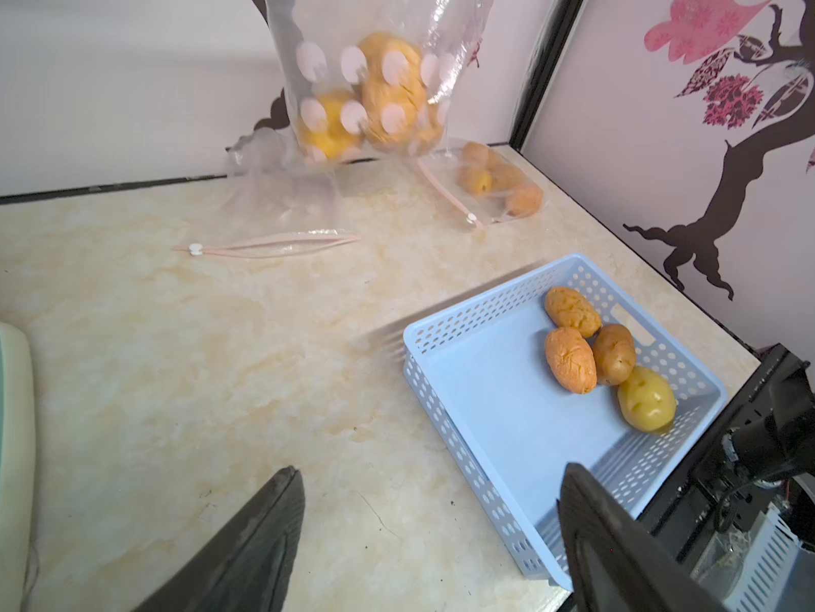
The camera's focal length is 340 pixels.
Input: How close are the fingertips to the blue basket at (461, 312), distance-wise?
[1] 200 mm [2] 336 mm [3] 119 mm
Output: [2]
